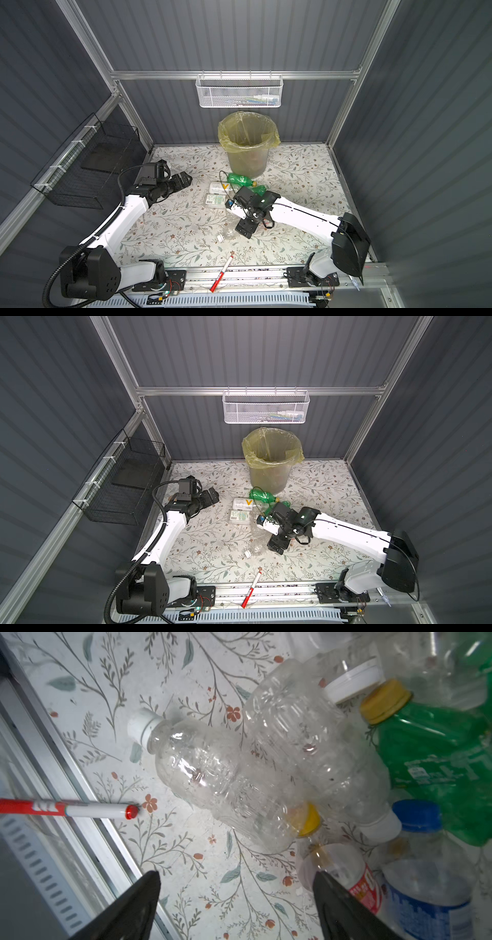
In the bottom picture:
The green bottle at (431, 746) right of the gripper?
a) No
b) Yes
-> b)
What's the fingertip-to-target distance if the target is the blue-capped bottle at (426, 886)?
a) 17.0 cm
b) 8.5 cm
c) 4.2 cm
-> a)
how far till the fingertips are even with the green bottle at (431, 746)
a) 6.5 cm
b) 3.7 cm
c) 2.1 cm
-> a)
